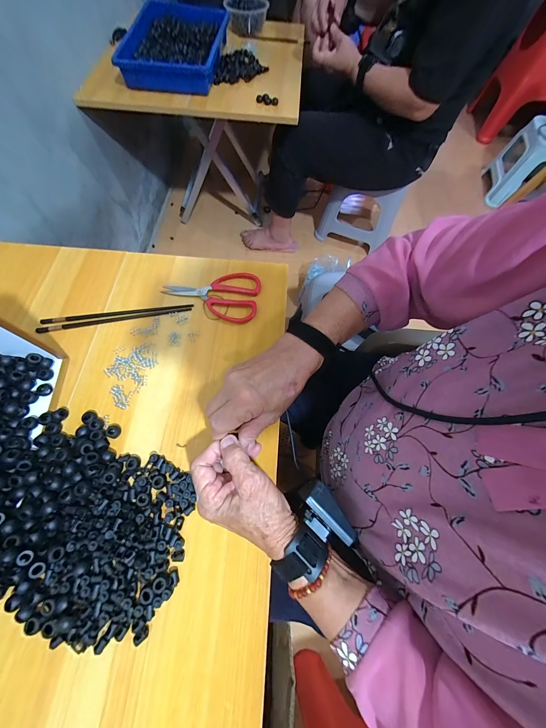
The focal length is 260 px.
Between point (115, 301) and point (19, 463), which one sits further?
point (115, 301)

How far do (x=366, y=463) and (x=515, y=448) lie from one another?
154mm

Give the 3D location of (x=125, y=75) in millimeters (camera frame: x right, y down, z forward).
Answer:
(-390, -766, 661)

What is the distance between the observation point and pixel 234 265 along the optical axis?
472 millimetres

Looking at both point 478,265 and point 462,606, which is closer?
point 462,606

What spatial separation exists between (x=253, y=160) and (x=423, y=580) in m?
1.56

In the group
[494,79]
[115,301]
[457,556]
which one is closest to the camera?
[457,556]

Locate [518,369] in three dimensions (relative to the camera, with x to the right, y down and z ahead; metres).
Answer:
(0.181, 0.003, 0.194)

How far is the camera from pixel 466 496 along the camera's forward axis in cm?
21.1

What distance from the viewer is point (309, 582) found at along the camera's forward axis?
0.799 feet

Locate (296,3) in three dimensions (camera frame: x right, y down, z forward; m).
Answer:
(0.109, -1.669, 1.151)

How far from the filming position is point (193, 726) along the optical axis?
0.26 m

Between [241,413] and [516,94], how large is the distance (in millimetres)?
2244

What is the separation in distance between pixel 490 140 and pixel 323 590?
229.8cm

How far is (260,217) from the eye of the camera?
1168mm

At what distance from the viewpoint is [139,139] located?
1208mm

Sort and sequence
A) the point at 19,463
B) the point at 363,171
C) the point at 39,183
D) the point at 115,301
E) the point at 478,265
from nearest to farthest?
the point at 478,265 → the point at 19,463 → the point at 115,301 → the point at 39,183 → the point at 363,171

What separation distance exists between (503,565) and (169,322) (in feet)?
1.48

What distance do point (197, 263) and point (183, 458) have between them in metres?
0.34

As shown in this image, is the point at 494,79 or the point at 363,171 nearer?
the point at 363,171

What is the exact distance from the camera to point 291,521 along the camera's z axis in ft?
0.88

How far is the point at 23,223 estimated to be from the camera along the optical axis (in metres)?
0.58

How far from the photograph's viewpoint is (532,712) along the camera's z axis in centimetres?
15.9
